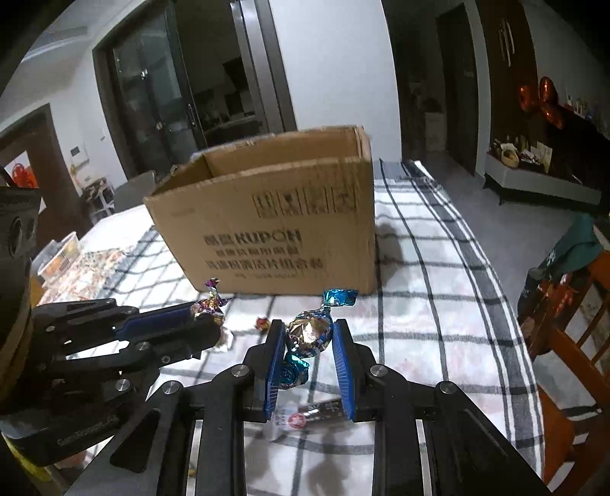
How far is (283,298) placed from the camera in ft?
0.89

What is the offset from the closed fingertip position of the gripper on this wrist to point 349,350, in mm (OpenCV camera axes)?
(16, 0, -36)

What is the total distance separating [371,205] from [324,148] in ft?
0.49

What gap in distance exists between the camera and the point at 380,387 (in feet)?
0.23

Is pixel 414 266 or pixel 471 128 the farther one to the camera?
pixel 471 128

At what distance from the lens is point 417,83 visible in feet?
7.54

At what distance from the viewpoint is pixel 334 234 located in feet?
0.65

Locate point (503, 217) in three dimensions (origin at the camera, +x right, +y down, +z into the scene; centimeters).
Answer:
(162.4, -37.9, 142.9)

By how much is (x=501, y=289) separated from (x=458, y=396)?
0.757 ft

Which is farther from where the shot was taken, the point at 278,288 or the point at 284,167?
the point at 278,288

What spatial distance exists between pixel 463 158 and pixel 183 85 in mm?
2986

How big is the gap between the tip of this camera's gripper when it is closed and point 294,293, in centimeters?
13.9

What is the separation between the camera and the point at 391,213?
0.37 meters

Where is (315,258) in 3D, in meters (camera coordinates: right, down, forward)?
(0.007, -0.004, 0.221)

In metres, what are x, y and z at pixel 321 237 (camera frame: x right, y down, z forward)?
(0.011, -0.022, 0.202)

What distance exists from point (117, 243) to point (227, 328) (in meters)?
0.59

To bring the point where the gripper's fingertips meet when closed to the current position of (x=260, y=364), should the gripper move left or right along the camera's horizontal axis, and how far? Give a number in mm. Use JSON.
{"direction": "left", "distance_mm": 19}

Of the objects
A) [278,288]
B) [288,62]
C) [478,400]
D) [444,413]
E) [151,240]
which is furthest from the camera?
[288,62]

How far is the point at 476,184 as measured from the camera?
6.211ft

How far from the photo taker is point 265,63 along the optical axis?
1.01 m

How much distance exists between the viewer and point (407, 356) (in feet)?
0.62

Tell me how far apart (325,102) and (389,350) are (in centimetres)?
130.4

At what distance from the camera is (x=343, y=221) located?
0.614 feet

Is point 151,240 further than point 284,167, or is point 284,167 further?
point 151,240

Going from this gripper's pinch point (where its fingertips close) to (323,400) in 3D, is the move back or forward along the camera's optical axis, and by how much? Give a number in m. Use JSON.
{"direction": "forward", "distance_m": 0.045}

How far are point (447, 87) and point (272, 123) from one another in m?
2.62

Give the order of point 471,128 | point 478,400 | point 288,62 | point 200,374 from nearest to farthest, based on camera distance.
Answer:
point 478,400 < point 200,374 < point 288,62 < point 471,128
